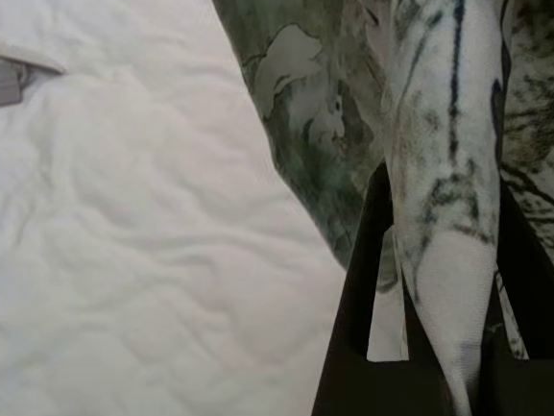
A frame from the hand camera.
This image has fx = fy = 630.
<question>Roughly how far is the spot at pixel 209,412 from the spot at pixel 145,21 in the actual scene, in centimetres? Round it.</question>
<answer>49</answer>
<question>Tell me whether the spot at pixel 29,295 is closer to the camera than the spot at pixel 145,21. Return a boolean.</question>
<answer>True</answer>
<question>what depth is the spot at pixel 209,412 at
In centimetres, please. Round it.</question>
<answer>49</answer>
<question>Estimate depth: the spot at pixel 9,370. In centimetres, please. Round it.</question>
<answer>55</answer>
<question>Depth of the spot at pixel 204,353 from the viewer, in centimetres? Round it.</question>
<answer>52</answer>
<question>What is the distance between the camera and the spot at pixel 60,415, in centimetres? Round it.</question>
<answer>51</answer>
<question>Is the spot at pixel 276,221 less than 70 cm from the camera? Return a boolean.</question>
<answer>True</answer>
